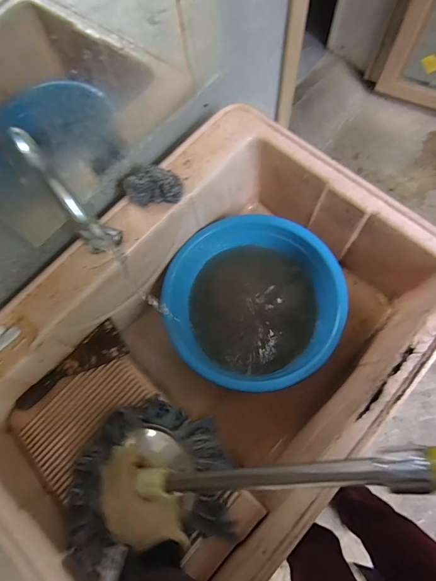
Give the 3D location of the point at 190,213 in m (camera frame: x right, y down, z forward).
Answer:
(-0.053, -0.147, 0.685)

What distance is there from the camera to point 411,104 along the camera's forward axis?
158.9 cm

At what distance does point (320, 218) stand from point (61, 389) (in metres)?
0.59

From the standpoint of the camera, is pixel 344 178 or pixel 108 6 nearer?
pixel 344 178

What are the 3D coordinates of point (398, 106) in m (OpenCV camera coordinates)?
(0.810, -0.824, 1.603)

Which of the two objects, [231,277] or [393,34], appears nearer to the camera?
[231,277]

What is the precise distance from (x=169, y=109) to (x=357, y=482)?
0.65 metres

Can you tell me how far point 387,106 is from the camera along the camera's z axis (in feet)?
5.28

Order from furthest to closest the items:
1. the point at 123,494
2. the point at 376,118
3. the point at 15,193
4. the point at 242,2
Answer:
the point at 376,118 → the point at 242,2 → the point at 15,193 → the point at 123,494

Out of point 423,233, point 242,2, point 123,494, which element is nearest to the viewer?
point 123,494

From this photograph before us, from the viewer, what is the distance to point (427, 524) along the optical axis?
45.65 inches

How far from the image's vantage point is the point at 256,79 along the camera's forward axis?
81.9 cm

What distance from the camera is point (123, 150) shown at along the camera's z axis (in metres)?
0.62

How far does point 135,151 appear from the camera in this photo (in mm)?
642

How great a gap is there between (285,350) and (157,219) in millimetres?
356

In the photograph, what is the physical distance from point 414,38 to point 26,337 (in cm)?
168.4

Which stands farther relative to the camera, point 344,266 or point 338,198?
point 344,266

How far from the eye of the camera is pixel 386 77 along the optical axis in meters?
1.54

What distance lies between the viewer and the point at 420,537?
737 mm

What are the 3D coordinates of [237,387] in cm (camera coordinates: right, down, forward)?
(3.5, 17.3, 63.8)

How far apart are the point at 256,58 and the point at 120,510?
869mm

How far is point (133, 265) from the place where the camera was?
0.65m

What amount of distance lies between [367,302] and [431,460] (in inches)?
21.78
